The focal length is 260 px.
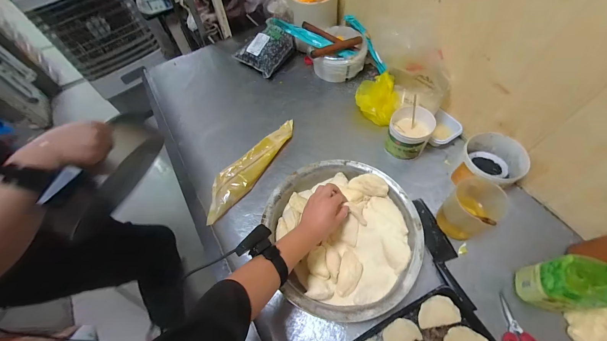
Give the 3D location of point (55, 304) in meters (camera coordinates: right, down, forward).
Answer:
(-1.163, 0.628, 1.219)

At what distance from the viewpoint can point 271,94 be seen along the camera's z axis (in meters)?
1.01

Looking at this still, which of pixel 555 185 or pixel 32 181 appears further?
pixel 555 185

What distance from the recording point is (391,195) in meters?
0.65

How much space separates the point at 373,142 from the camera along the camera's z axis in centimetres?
86.0

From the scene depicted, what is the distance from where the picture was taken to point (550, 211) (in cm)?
70.3

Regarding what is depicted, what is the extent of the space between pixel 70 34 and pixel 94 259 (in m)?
1.36

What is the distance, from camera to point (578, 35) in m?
0.48

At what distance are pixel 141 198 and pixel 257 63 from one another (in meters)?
0.81

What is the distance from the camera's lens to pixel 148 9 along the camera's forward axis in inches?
70.94

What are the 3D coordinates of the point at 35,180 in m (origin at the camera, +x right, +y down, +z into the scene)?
(-0.428, 0.017, 0.416)

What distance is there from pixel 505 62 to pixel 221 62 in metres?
1.03

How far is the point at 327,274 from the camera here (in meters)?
0.60

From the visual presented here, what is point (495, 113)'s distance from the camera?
704 millimetres

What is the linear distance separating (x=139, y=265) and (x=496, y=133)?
1281 mm

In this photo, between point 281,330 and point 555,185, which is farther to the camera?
point 555,185

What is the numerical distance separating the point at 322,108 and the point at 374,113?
0.675 feet

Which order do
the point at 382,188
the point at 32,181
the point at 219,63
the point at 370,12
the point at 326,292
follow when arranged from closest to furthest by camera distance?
the point at 32,181 → the point at 326,292 → the point at 382,188 → the point at 370,12 → the point at 219,63

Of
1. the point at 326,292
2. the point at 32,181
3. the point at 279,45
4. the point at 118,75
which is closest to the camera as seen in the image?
the point at 32,181

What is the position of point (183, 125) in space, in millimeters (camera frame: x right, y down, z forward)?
(-441, -167, 957)

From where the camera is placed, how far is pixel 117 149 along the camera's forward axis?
0.54 meters

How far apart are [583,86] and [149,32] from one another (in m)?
2.10

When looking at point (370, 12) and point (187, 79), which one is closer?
point (370, 12)
